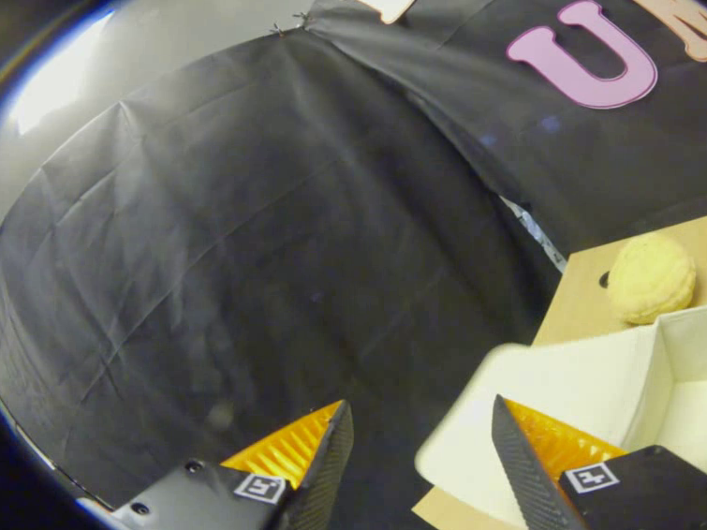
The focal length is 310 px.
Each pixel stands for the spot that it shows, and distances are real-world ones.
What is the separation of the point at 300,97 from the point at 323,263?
0.536 meters

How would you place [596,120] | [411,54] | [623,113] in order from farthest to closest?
[411,54], [596,120], [623,113]

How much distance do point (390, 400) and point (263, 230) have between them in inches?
19.44

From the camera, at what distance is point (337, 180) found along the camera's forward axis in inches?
27.30

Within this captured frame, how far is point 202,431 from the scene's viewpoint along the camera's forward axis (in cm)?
50.2

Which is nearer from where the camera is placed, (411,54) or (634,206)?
(634,206)

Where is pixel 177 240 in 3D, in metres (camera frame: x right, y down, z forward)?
(-0.387, -0.067, 0.588)

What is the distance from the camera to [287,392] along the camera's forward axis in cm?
56.3

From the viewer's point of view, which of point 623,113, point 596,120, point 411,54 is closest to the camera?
point 623,113

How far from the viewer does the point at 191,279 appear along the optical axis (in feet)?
1.898

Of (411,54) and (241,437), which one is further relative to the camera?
(411,54)

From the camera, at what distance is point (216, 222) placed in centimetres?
61.5

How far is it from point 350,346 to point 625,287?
21.20 inches

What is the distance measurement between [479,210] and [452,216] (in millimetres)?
95

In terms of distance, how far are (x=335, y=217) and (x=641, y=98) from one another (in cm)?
78.1

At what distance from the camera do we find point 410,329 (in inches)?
25.59

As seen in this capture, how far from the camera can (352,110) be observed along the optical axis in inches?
29.42

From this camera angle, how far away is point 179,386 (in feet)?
1.701

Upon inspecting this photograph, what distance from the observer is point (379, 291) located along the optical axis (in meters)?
0.656

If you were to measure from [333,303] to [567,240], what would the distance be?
703 mm

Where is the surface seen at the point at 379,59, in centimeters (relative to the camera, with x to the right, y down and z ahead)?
(3.2, -73.7, 75.4)

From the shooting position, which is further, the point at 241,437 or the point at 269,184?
the point at 269,184

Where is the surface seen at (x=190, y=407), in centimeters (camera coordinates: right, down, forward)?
(-36.2, 32.1, 51.1)
